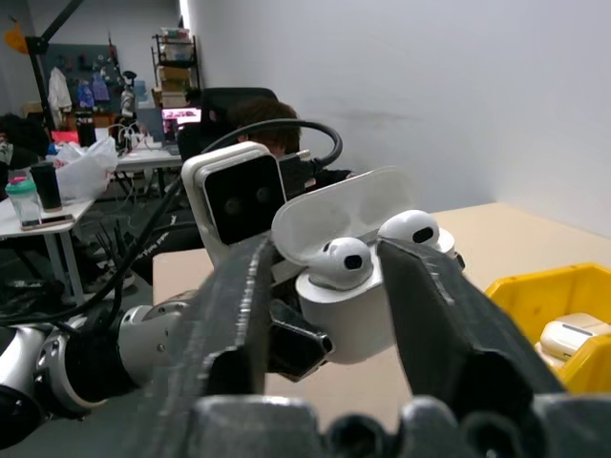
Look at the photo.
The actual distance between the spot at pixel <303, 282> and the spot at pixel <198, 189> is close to 0.073 m.
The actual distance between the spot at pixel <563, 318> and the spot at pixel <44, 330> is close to 0.497 m.
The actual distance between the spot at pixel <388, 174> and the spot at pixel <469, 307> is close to 0.082 m.
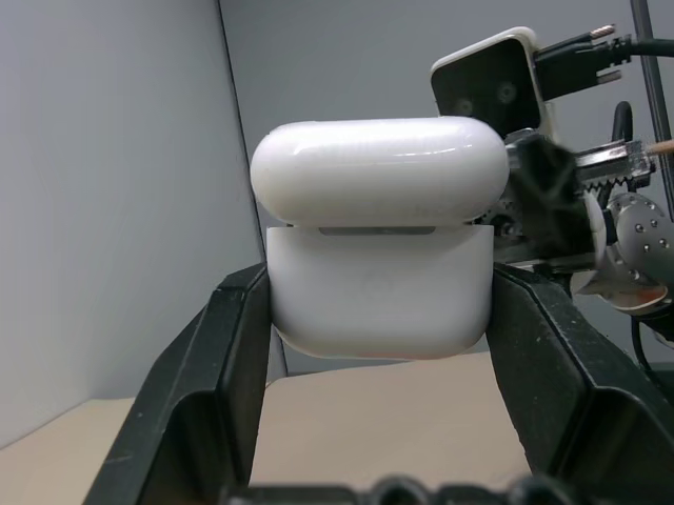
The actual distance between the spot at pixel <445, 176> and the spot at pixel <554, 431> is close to 0.046 m.
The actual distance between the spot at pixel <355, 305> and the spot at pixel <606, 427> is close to 0.049 m.
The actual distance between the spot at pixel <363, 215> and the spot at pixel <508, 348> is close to 0.039 m.
